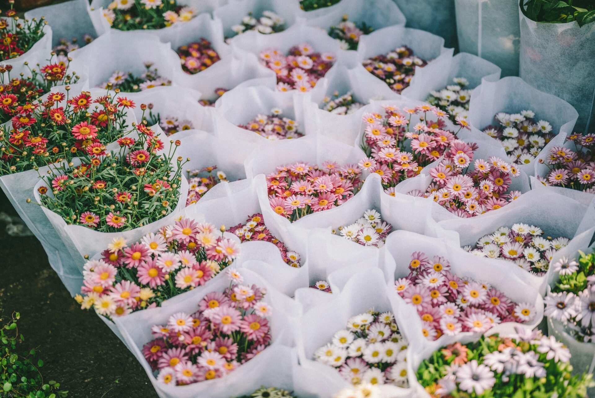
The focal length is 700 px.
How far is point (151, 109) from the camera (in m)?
1.48
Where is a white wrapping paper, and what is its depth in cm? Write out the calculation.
Position in the image: (459, 269)
Endpoints: (382, 265), (543, 300)
Size in the image = √((543 − 382)² + (300 − 265)²) = 165 px
Actual size ≈ 26.7 cm
Depth = focal length × actual size / size in the image = 700 × 26.7 / 165 = 113.3 cm
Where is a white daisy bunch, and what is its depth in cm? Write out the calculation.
Position in the image: (520, 246)
Endpoints: (463, 246), (564, 246)
Size in the image = 564 − 463 = 101 px
Actual size ≈ 17.0 cm
Depth = focal length × actual size / size in the image = 700 × 17.0 / 101 = 117.8 cm
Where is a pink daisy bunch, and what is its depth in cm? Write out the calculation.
Position in the image: (155, 267)
Endpoints: (75, 297), (231, 240)
Size in the image = √((231 − 75)² + (297 − 240)²) = 166 px
Actual size ≈ 25.8 cm
Depth = focal length × actual size / size in the image = 700 × 25.8 / 166 = 108.8 cm
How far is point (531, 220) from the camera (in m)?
1.23
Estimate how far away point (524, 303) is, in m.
1.11
